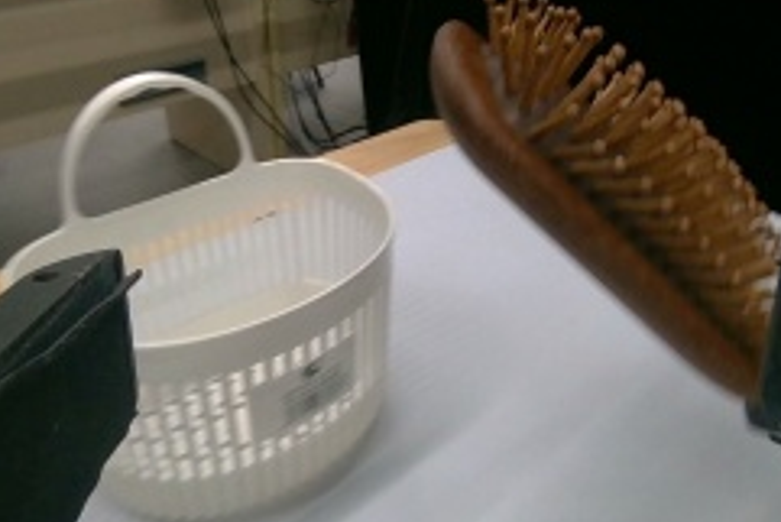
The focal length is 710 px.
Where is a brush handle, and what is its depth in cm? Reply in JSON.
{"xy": [510, 163], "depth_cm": 16.1}
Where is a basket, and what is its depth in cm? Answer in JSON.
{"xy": [257, 248], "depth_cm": 35.8}
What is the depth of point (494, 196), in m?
0.538
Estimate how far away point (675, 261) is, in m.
0.168
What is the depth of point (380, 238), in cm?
31.8
